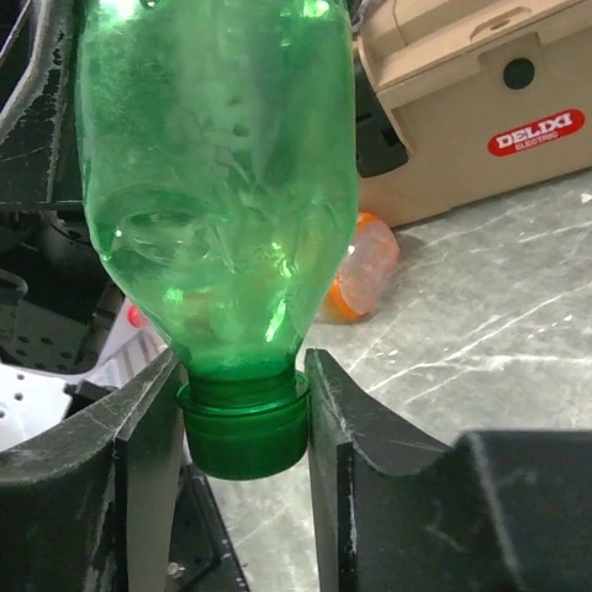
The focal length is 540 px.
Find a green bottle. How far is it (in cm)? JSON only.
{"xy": [217, 186], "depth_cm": 11.1}
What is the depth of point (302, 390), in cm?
13.2
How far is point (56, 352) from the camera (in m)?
0.30
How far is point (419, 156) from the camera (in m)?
0.50
